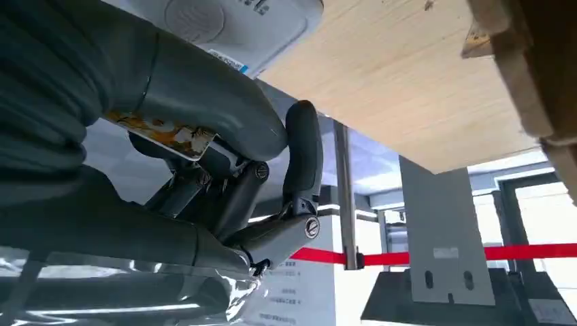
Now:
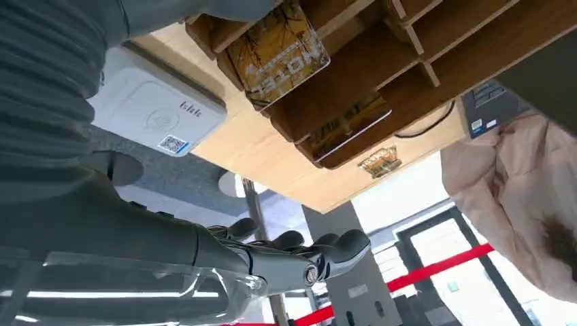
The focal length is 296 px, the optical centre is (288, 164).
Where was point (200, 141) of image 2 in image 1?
[269, 65]
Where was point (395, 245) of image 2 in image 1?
[492, 193]
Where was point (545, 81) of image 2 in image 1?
out of view
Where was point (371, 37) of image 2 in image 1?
out of view
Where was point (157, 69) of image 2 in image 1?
out of view
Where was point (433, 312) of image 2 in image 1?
[541, 303]
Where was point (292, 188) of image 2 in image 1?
[403, 140]
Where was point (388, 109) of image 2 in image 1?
out of view
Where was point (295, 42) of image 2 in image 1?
out of view
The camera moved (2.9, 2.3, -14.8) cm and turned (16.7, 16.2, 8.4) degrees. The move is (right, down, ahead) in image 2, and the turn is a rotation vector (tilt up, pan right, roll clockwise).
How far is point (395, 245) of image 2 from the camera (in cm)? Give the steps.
Same point in image 1: (492, 193)
Lens distortion: small
Corrected for the turn = (492, 193) rotated by (-16.7, -16.2, -8.4) degrees = (401, 252)
Shift in y = 252 − 245 = 7 px, too small to triangulate
Estimated depth ≈ 318.1 cm
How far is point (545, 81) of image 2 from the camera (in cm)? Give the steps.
Same point in image 1: out of view, so can't triangulate
Estimated depth ≈ 22.8 cm
